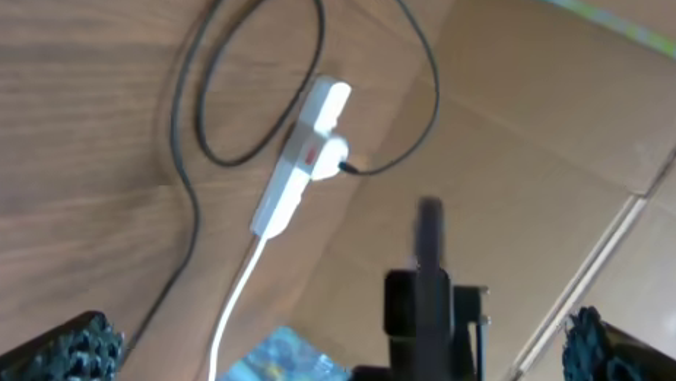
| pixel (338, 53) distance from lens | 20.7 inches |
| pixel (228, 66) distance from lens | 14.5 inches |
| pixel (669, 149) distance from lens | 28.7 inches |
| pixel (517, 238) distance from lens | 32.9 inches |
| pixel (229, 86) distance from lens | 15.1 inches |
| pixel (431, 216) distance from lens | 5.4 inches |
